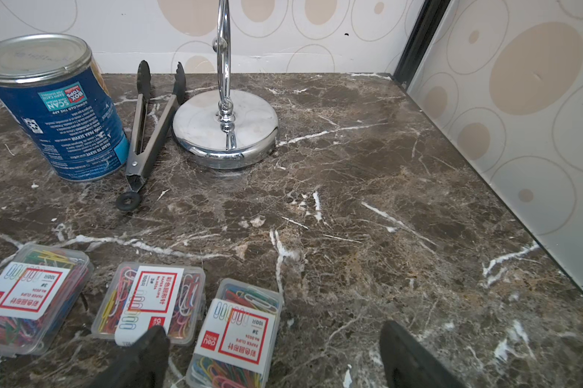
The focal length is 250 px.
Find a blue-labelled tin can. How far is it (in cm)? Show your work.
Location: (40, 71)
Edges: (24, 130), (98, 71)
Size in pixels = √((98 − 24)² + (130 − 71)²) = 95 px
True size ≈ 8.3 cm
Depth = focal length × true size ÷ size in pixels = 250 × 8.3 ÷ 95 = 21.8 cm
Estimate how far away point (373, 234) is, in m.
0.27
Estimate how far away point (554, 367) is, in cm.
20.2
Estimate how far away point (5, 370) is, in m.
0.17
